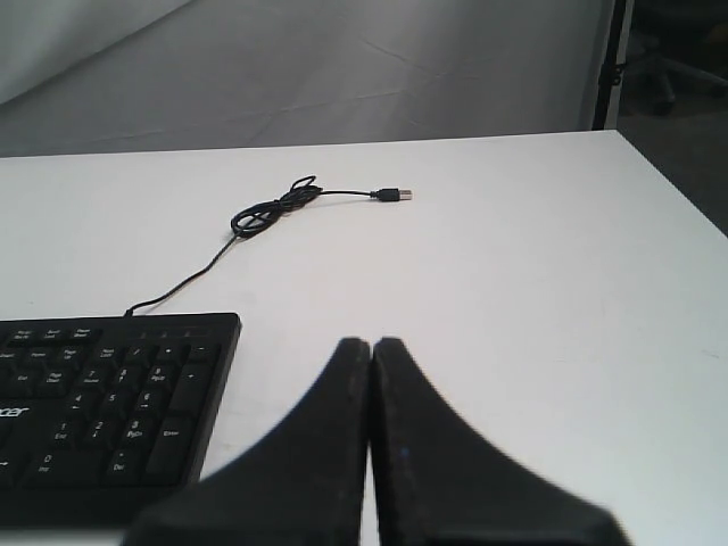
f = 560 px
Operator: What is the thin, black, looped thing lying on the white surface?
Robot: A USB cable
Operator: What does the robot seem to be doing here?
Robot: It's unclear, but the gripper is over a table with a keyboard and its cable, perhaps about to handle one of them.
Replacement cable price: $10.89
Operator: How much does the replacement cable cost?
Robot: $10.89
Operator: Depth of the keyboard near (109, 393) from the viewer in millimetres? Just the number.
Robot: 308
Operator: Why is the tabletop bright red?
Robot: It isn't red; it's white.
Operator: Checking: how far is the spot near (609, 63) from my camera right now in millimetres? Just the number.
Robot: 904
